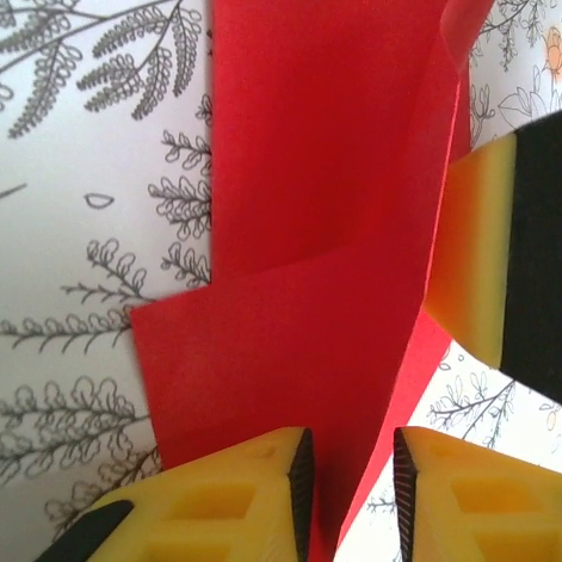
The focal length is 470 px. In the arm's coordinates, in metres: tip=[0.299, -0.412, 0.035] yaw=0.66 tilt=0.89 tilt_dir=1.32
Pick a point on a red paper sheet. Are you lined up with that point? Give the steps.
Red paper sheet: at (337, 81)
Where the gripper would land if lowered vertically: (354, 446)
Offset right in the picture ≈ 0.003 m
Offset up in the picture ≈ 0.079 m
Picture right, in the arm's axes = (cos(yaw), sin(yaw)) = (cos(0.66), sin(0.66)) = (0.790, 0.613)
Picture up, in the arm's axes = (-sin(yaw), cos(yaw)) = (-0.613, 0.790)
Move = offset right × picture right + offset up × picture up = 0.003 × (0.790, 0.613) + 0.079 × (-0.613, 0.790) = (-0.046, 0.064) m
Goal = tip + move = (0.299, -0.412) + (-0.046, 0.064) = (0.253, -0.348) m
Length of the move = √((-0.046)² + 0.064²) = 0.079 m
Lined up (within 0.02 m)? 0.079 ≥ 0.02, so no
